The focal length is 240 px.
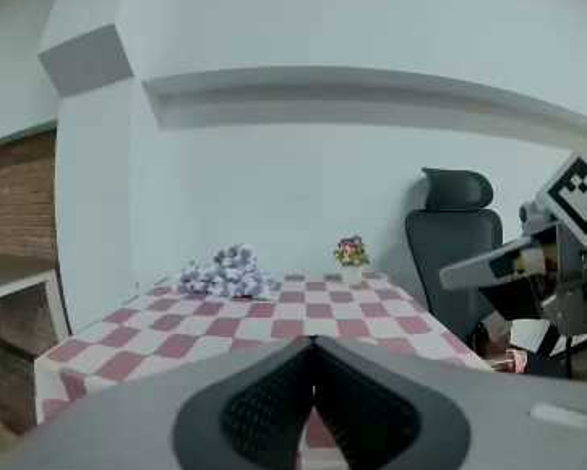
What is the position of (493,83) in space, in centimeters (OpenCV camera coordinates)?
(77.6, -58.0, 67.3)

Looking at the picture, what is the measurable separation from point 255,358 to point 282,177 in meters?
0.859

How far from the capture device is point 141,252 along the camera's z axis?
81.2 cm

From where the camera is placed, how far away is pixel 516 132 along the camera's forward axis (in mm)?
846

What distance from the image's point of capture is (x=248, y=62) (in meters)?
0.698

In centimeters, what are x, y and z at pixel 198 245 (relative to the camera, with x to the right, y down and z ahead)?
(-37.5, 4.5, 94.4)

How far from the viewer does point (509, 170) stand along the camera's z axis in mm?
871

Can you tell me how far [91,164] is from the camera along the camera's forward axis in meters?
0.737

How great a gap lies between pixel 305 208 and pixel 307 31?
0.639m

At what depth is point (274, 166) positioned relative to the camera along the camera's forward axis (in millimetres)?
902

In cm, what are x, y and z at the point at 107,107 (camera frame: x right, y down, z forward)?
(-68.1, -44.6, 70.6)

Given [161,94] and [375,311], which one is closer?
[375,311]

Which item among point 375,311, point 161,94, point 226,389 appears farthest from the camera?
point 161,94

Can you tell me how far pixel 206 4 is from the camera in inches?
26.15

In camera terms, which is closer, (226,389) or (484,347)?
(226,389)

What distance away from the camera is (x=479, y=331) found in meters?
0.721

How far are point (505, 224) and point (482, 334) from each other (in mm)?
539

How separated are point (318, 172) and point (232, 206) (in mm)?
353

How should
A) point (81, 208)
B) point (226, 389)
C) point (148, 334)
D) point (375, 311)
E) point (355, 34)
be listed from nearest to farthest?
1. point (226, 389)
2. point (148, 334)
3. point (375, 311)
4. point (355, 34)
5. point (81, 208)

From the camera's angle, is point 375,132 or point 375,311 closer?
point 375,311

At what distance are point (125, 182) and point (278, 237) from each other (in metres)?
0.578

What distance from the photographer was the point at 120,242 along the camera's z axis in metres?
0.765

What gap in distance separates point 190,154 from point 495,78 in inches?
49.49
